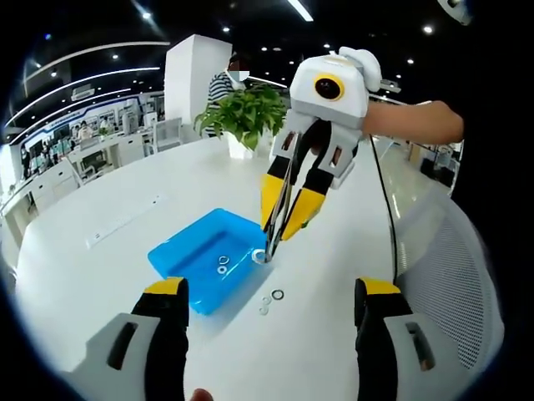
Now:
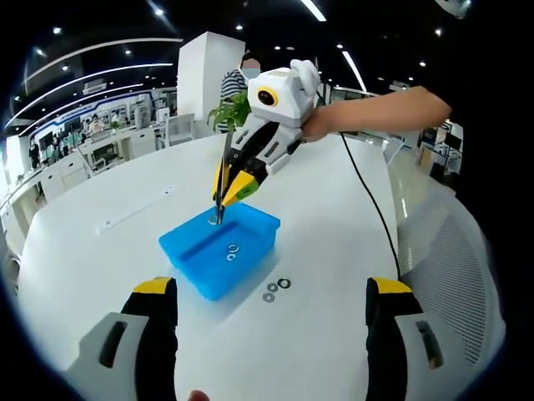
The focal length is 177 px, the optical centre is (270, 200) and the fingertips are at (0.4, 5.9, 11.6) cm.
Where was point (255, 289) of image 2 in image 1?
[249, 302]
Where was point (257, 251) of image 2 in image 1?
[248, 262]
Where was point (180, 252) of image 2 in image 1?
[170, 266]
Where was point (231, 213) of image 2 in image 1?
[218, 222]
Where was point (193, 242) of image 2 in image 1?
[183, 255]
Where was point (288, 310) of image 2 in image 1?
[282, 321]
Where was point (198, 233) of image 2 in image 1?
[187, 245]
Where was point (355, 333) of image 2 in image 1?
[348, 340]
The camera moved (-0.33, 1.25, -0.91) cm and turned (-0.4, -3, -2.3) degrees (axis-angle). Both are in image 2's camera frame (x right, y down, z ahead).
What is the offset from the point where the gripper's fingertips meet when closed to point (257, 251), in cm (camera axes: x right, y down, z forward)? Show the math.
Same point in image 1: (248, 262)
Lens distortion: small
Corrected for the turn = (248, 262) rotated by (0.4, 3, 2.3) degrees = (255, 260)
Disparity in y = 260 - 251 = 9 px, too small to triangulate
Depth ≈ 25.7 cm
Right of the camera ≈ -2.0 cm
Down from the camera ≈ 7.6 cm
From the fingertips = (right, down, depth) - fingertips = (-2.0, 7.6, 25.7) - (0.4, 5.9, 11.6) = (-2.4, 1.7, 14.1) cm
Between the fingers? no
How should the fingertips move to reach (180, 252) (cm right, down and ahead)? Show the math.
Same point in image 1: (170, 266)
Lens distortion: too large to triangulate
Depth ≈ 26.0 cm
Right of the camera ≈ -15.1 cm
Down from the camera ≈ 8.7 cm
From the fingertips = (right, down, depth) - fingertips = (-15.1, 8.7, 26.0) - (0.4, 5.9, 11.6) = (-15.5, 2.8, 14.4) cm
Between the fingers? no
